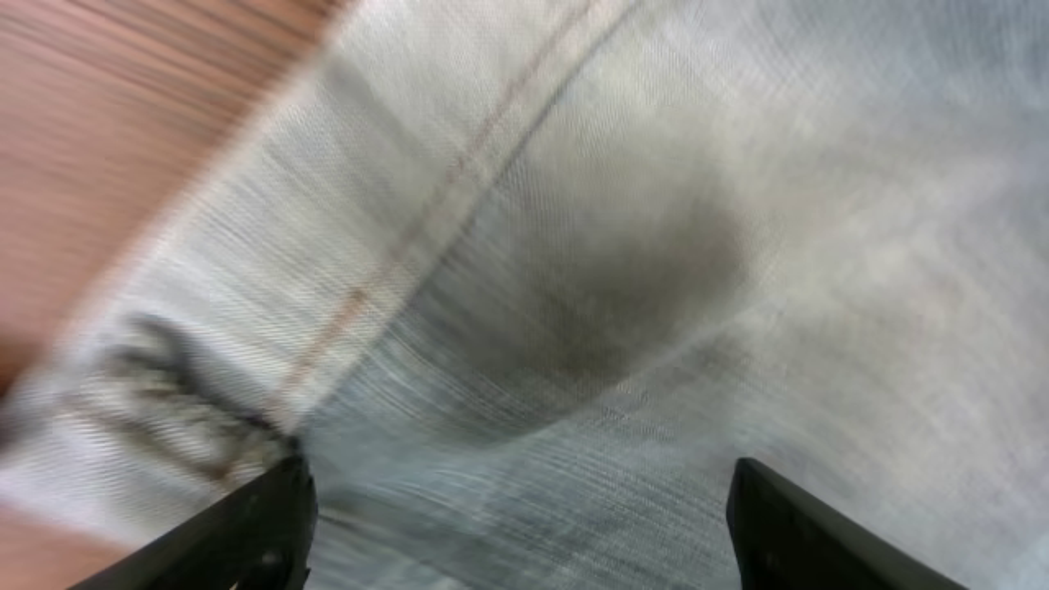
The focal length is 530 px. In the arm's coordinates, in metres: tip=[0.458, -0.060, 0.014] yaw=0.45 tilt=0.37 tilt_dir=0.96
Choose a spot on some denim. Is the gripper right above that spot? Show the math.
Denim: at (602, 245)
Spot straight below the gripper: (487, 422)
Gap right in the image ~ 0.025 m
Gap up in the image ~ 0.038 m
Image right, in the arm's axes = (cos(yaw), sin(yaw)) = (cos(0.45), sin(0.45)) = (0.900, 0.435)
Image up, in the arm's axes = (-sin(yaw), cos(yaw)) = (-0.435, 0.900)
Move = gap right * image right + gap up * image up = 0.025 * (0.900, 0.435) + 0.038 * (-0.435, 0.900) = (0.006, 0.045) m
New position = tip + move = (0.458, -0.060) + (0.006, 0.045) = (0.464, -0.015) m
Length of the move = sqrt(0.006**2 + 0.045**2) = 0.045 m
Lined up (within 0.02 m)? 0.045 >= 0.02, so no
